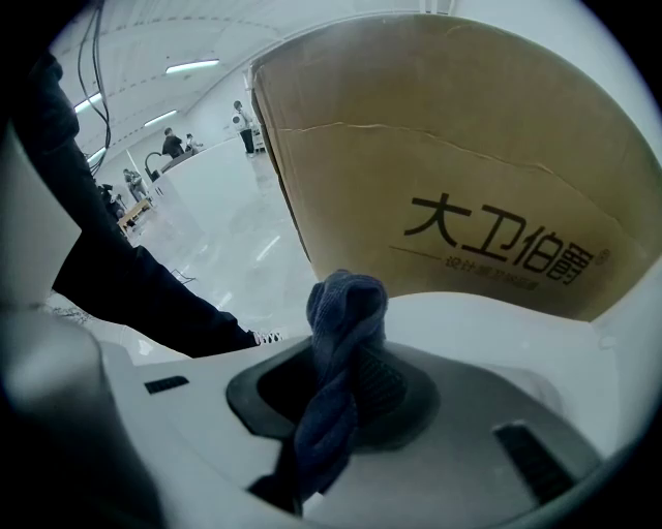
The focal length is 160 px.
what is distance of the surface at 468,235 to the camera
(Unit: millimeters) Depth: 182 mm.
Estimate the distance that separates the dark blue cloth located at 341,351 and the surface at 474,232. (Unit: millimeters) They're about 231 mm apart.
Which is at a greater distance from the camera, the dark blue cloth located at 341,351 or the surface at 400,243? I'd go with the surface at 400,243.
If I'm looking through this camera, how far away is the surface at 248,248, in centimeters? Maybe 87.6 cm.
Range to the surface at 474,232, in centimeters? It's roughly 17.5 cm from the lens.
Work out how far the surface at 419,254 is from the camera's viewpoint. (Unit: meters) It's 0.247 m away.
